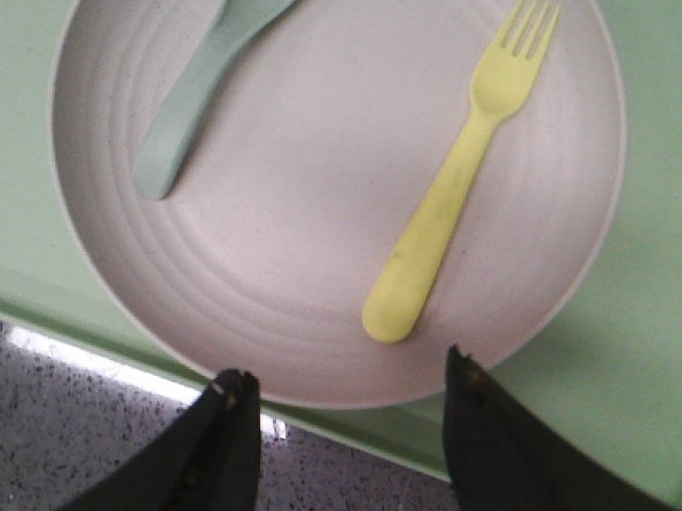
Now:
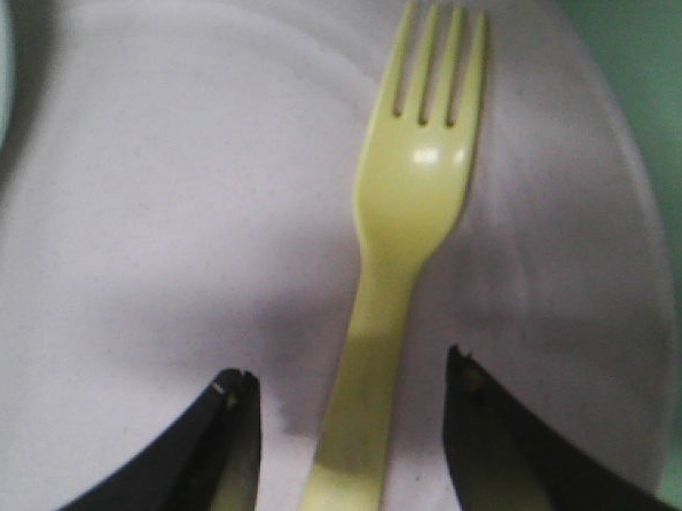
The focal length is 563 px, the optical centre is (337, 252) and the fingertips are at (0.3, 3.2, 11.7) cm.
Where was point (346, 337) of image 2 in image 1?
[445, 161]
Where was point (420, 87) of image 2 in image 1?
[517, 37]
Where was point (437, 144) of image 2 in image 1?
[519, 67]
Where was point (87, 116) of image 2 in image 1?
[336, 3]
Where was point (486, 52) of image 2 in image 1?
[555, 26]
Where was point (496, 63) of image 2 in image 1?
[560, 33]
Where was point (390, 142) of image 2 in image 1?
[496, 59]
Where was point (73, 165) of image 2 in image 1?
[320, 26]
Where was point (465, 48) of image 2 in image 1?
[545, 23]
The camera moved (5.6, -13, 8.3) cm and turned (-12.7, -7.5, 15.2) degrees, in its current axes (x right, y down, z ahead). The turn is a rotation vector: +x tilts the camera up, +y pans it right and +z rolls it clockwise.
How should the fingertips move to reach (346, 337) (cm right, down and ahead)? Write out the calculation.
In image 1: (445, 161)
Lens distortion: small
With the camera's turn undone = (445, 161) rotated by (12.7, 7.5, -15.2) degrees = (485, -17)
Parallax in y = -17 - 337 = -354 px
Pixels from centre = -17 - 252 = -269 px
Depth = (focal length × move down - pixels from centre × move ahead) / parallax = (563 × (-13) - (-269) × 8.3) / (-354) = (-7319 - (-2232.7)) / (-354) = -5086.3 / (-354) = 14.4 cm
Right of the camera = (x - centre x) × depth / focal length = (346 - 337) × 14.4 / 563 = 0.2 cm
Down from the camera = (y - centre y) × depth / focal length = (337 - 252) × 14.4 / 563 = 2.2 cm
From the fingertips = (right, down, depth) - fingertips = (0.2, 2.2, 14.4) - (0.3, 3.2, 11.7) = (-0.1, -1.0, 2.7) cm
Would closing now pinch that exact spot? no
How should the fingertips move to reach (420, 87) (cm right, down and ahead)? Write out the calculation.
In image 1: (517, 37)
Lens distortion: small
With the camera's turn undone = (517, 37) rotated by (12.7, 7.5, -15.2) degrees = (538, -198)
Parallax in y = -198 - 87 = -285 px
Pixels from centre = -198 - 252 = -450 px
Depth = (focal length × move down - pixels from centre × move ahead) / parallax = (563 × (-13) - (-450) × 8.3) / (-285) = (-7319 - (-3735)) / (-285) = -3584 / (-285) = 12.6 cm
Right of the camera = (x - centre x) × depth / focal length = (420 - 337) × 12.6 / 563 = 1.9 cm
Down from the camera = (y - centre y) × depth / focal length = (87 - 252) × 12.6 / 563 = -3.7 cm
From the fingertips = (right, down, depth) - fingertips = (1.9, -3.7, 12.6) - (0.3, 3.2, 11.7) = (1.6, -6.9, 0.9) cm
Would closing now pinch that exact spot? no
